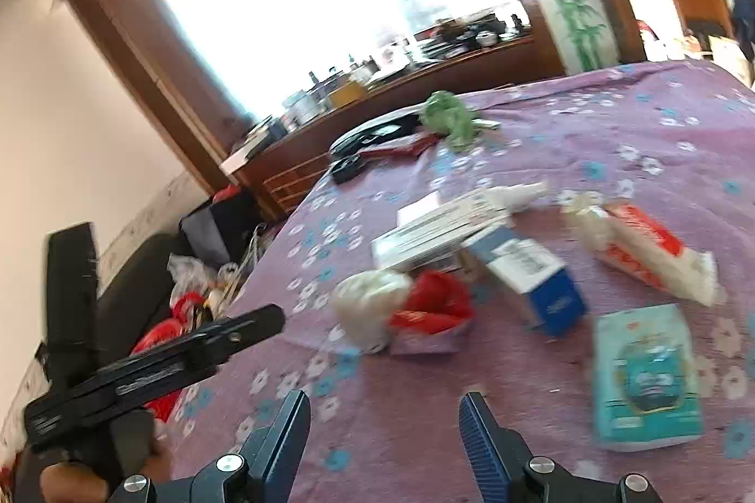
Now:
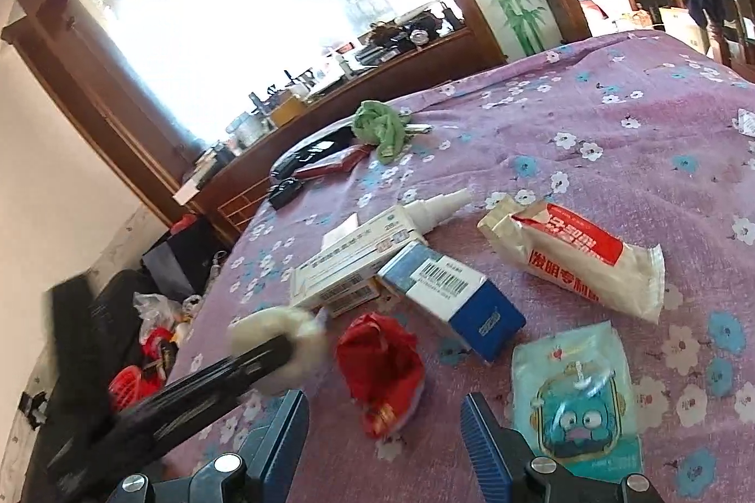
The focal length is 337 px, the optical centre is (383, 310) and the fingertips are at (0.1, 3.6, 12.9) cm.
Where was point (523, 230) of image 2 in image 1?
[607, 220]
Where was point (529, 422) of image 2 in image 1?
[611, 377]
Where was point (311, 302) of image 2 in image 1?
[402, 266]
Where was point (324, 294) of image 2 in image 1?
[416, 260]
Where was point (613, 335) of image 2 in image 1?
[677, 316]
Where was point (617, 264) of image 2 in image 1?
[680, 260]
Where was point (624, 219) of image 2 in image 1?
[682, 226]
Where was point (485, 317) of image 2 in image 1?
[554, 298]
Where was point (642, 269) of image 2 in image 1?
[698, 267]
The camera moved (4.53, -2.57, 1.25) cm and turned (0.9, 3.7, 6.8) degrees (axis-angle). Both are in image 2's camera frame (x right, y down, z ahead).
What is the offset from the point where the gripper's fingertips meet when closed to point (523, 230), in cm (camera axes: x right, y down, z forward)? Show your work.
In image 1: (607, 220)
Lens distortion: too large to triangulate
Depth ≈ 17.3 cm
Right of the camera ≈ 7.8 cm
Down from the camera ≈ -4.5 cm
From the fingertips = (right, down, depth) - fingertips = (7.8, -4.5, 17.3) - (0.1, 3.6, 12.9) = (7.7, -8.1, 4.4) cm
Between the fingers? no
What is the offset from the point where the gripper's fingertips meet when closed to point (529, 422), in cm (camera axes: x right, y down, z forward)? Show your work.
In image 1: (611, 377)
Lens distortion: noticeable, but triangulation still works here
Corrected for the turn = (611, 377) rotated by (-0.9, -3.7, -6.8) degrees = (587, 354)
Shift in y = 354 - 422 = -68 px
Pixels from centre = 354 - 310 = 44 px
Depth = (focal length × move down - pixels from centre × move ahead) / shift = (337 × (-2.57) - 44 × 1.25) / (-68) = (-866.09 - 55) / (-68) = -921.09 / (-68) = 13.5 cm
Right of the camera ≈ 6.5 cm
Down from the camera ≈ 5.0 cm
From the fingertips = (right, down, depth) - fingertips = (6.5, 5.0, 13.5) - (0.1, 3.6, 12.9) = (6.4, 1.4, 0.6) cm
Between the fingers? no
